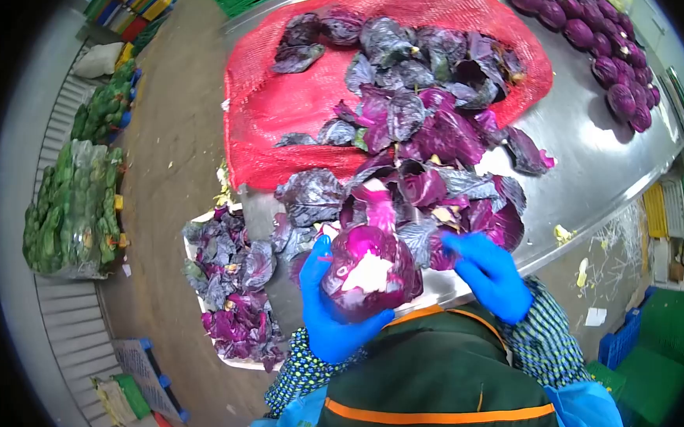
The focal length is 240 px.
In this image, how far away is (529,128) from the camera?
432mm

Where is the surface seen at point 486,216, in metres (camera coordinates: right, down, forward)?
(0.288, 0.006, 0.417)

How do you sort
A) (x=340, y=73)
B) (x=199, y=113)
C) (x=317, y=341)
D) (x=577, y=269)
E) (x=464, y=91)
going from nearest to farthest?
(x=317, y=341)
(x=464, y=91)
(x=340, y=73)
(x=577, y=269)
(x=199, y=113)

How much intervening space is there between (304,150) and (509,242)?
466mm

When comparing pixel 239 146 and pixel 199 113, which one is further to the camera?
pixel 199 113

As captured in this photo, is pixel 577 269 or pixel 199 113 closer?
pixel 577 269

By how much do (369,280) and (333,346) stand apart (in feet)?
0.32

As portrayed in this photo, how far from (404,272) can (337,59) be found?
576mm

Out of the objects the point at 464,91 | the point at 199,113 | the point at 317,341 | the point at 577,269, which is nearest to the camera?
the point at 317,341

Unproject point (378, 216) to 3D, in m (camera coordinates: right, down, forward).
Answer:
(0.045, 0.004, 0.293)

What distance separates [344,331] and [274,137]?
0.48m

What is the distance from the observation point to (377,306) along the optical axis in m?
0.22

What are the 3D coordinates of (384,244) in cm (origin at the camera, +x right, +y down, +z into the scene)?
(4.1, 2.9, 22.7)

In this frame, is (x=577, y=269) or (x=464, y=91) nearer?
(x=464, y=91)

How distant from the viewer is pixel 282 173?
1.585 feet

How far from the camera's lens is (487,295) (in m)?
0.21

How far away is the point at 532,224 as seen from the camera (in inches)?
16.48

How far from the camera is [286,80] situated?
0.56 m

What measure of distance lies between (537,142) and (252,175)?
0.67 m

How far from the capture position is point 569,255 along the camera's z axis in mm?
979

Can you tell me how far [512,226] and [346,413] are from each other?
17.48 inches

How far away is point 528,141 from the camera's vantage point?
1.252 ft

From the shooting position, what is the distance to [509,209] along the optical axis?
1.268 feet
